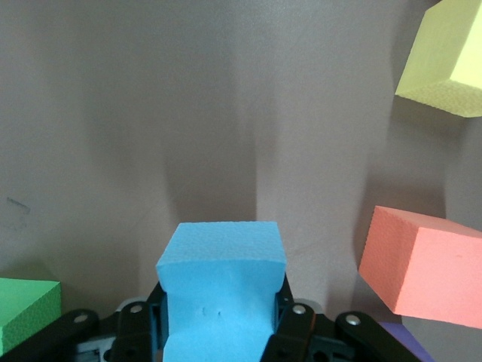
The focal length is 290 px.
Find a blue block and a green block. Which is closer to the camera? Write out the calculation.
Blue block: at (221, 269), depth ≈ 12.7 cm
Green block: at (28, 302), depth ≈ 21.5 cm
Comparison: 12.7 < 21.5
Closer: blue block
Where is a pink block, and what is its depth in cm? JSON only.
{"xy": [420, 264], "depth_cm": 18.1}
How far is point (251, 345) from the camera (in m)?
0.13
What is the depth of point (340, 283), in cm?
24.7
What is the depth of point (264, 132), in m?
0.23
